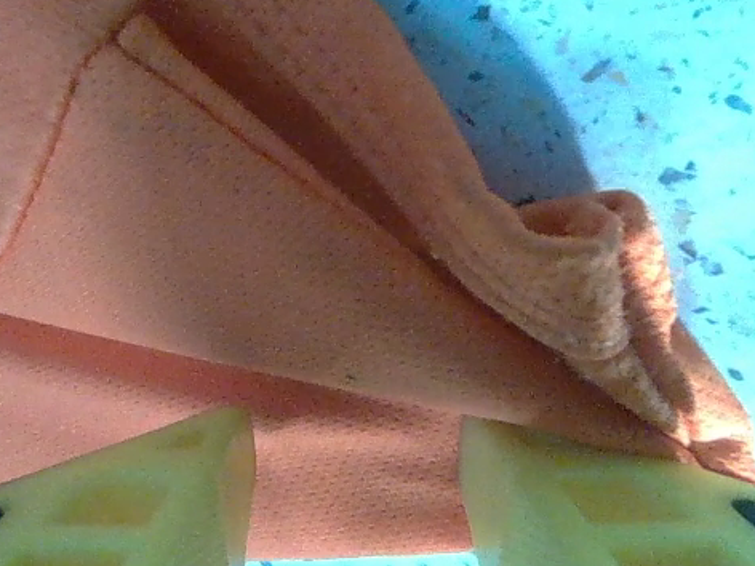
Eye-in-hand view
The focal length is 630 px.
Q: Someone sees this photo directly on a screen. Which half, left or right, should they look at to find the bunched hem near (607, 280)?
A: right
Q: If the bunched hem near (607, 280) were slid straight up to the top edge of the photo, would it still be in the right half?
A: yes
